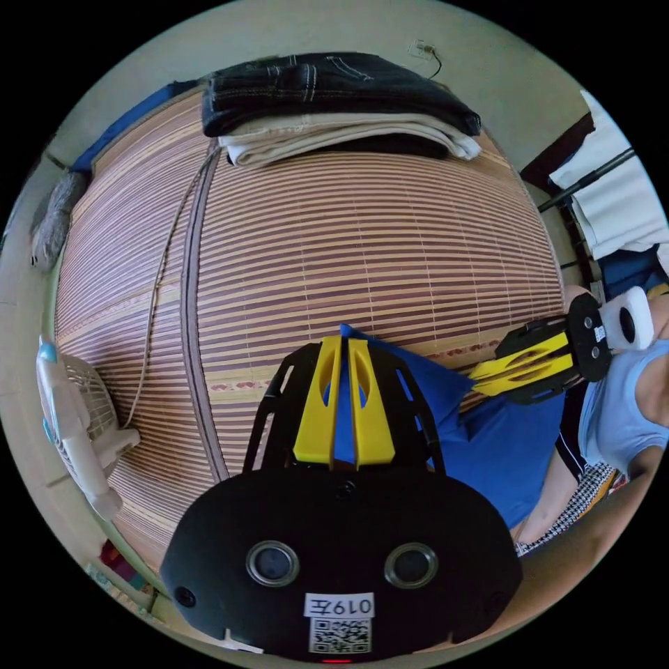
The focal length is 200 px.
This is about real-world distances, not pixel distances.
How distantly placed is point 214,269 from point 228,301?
0.219 ft

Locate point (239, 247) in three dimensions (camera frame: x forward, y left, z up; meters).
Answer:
(0.289, 0.166, 0.159)

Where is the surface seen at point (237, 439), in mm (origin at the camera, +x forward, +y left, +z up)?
(295, 176, -175)

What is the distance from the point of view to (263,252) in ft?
0.95

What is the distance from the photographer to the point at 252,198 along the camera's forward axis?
0.912 feet

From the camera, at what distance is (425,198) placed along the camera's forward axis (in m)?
0.28

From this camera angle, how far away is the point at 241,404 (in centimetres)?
29.6

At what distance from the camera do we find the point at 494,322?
0.29 m

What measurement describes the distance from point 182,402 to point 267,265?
303 millimetres

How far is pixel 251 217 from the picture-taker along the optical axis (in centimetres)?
28.4

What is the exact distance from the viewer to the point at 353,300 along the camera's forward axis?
295 millimetres

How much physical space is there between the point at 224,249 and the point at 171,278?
0.398 feet

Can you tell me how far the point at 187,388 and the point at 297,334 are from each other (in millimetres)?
238

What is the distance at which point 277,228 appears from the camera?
0.29 meters

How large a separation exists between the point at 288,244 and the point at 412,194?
9.38 inches

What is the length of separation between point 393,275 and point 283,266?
174mm

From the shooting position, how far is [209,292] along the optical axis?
0.937 feet

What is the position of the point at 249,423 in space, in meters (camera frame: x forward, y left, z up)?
(0.295, 0.148, -0.140)
